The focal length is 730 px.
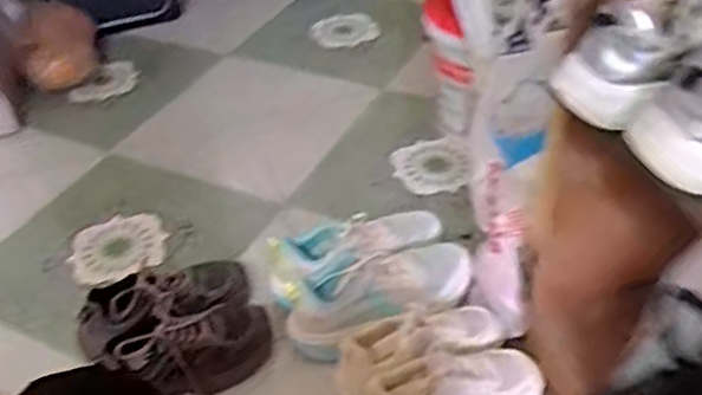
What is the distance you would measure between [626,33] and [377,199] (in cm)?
83.3

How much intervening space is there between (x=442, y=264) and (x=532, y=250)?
22.9cm

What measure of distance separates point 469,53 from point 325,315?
0.479 meters

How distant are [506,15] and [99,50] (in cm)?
104.5

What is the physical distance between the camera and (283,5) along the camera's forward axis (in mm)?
2046

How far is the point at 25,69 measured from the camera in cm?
172.9

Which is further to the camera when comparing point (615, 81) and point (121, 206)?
point (121, 206)

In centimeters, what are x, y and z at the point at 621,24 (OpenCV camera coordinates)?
(22.8, -14.6, 61.9)

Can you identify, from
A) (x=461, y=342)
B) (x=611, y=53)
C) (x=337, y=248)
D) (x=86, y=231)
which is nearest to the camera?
(x=611, y=53)

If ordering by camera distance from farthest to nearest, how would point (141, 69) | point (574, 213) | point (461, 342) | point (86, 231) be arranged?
point (141, 69) → point (86, 231) → point (461, 342) → point (574, 213)

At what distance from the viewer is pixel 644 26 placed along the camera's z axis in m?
0.612

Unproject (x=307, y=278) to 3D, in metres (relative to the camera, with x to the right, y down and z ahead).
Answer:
(-0.064, 0.121, 1.093)

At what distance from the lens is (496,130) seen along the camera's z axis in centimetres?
108.4

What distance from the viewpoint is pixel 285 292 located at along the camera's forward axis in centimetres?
108.3

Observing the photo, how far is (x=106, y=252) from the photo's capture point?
1.294m

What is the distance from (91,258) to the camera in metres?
1.282

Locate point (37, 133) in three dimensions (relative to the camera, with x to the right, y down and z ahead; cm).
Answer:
(-71.0, -14.6, 165.8)

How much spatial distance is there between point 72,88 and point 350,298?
1.043 metres

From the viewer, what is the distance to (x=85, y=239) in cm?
134.1

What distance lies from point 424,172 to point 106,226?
606mm

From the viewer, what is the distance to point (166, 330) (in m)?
1.016

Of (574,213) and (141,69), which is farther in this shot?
(141,69)

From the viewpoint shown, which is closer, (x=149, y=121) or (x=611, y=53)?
(x=611, y=53)
